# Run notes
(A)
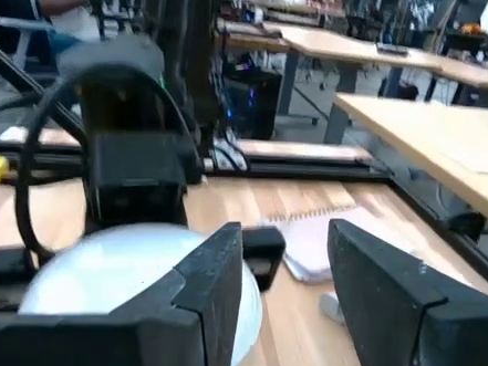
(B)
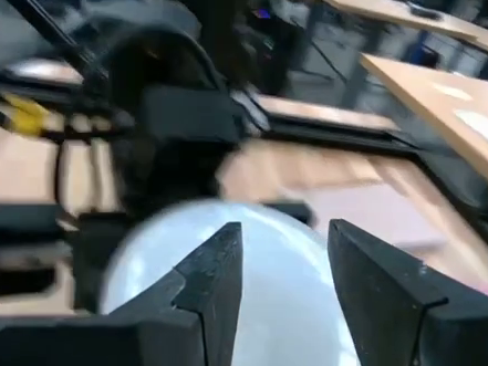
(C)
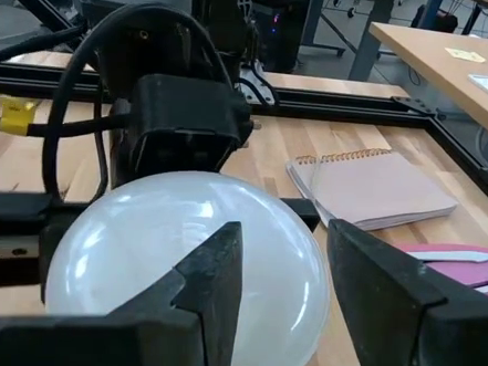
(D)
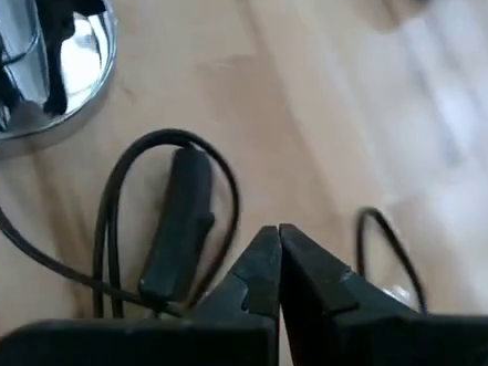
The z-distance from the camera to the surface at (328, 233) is 185 millimetres.
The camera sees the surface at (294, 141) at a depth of 193 millimetres.
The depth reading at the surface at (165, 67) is 175 millimetres.
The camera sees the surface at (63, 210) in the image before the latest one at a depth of 174 millimetres.
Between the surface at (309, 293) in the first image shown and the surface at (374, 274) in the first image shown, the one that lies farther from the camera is the surface at (309, 293) in the first image shown.
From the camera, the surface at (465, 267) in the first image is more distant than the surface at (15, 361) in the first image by 429 millimetres.
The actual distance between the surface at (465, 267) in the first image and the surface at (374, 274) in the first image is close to 481 millimetres.
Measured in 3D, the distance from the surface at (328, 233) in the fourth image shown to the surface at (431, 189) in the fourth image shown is 86 millimetres.
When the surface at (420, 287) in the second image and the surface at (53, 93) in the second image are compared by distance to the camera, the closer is the surface at (420, 287) in the second image.
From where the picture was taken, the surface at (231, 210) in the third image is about 143 millimetres away.
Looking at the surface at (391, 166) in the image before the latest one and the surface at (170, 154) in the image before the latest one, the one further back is the surface at (391, 166) in the image before the latest one.
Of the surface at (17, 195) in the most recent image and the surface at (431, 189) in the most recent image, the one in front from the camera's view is the surface at (17, 195) in the most recent image.
